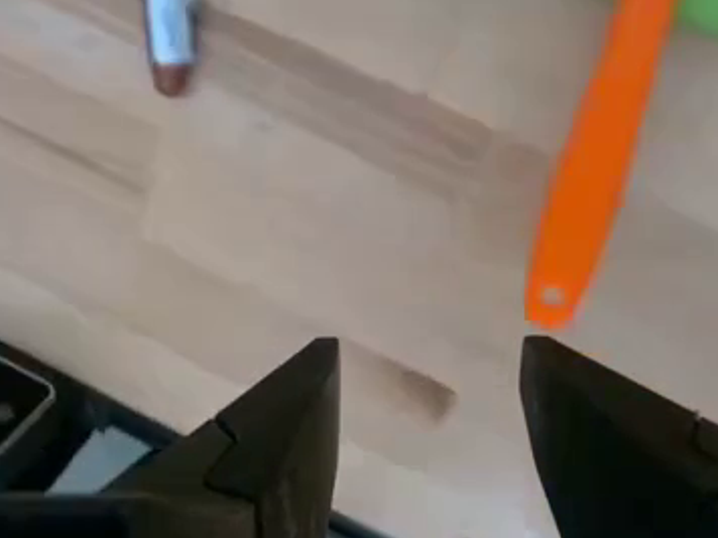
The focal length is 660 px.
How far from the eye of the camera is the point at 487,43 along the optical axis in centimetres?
17.4

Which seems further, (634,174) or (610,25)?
(634,174)

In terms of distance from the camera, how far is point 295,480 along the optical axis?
0.232ft

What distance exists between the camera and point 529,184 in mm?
191

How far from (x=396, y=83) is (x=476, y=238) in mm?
54

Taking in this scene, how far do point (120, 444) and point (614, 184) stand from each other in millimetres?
243

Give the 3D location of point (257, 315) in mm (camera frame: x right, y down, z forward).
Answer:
(-38, 17, 247)

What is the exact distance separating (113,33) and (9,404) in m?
0.16

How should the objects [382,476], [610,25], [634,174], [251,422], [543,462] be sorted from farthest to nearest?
[382,476] → [634,174] → [610,25] → [543,462] → [251,422]

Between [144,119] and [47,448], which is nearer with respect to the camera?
[144,119]

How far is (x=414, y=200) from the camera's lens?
0.20m

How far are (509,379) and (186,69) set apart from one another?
0.489ft

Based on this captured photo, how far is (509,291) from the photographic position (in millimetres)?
210

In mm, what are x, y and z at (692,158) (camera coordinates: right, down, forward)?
(90, -30, 173)

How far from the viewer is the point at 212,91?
206mm

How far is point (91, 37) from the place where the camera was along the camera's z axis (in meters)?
0.21

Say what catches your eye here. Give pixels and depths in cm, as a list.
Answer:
- orange spatula (618, 97): 15.0 cm

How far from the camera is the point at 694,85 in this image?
6.45 inches
